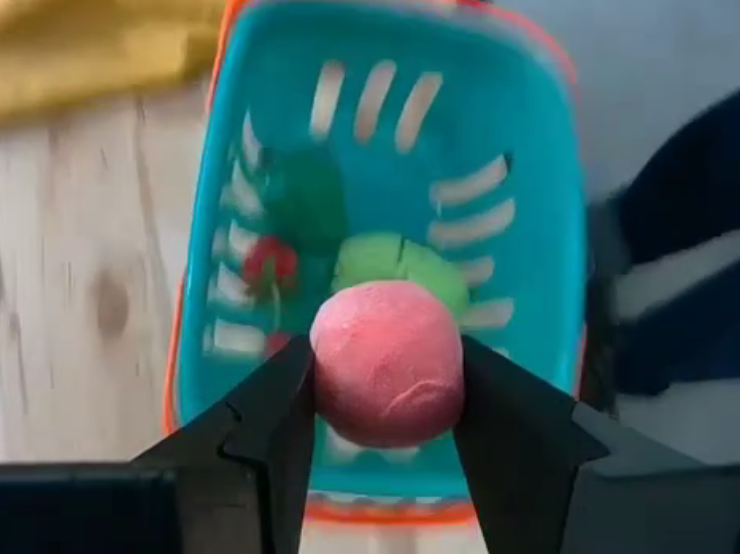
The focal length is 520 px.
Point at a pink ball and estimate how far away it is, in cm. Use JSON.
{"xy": [388, 348], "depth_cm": 9.5}
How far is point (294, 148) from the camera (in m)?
0.308
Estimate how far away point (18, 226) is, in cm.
27.8
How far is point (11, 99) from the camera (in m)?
0.277
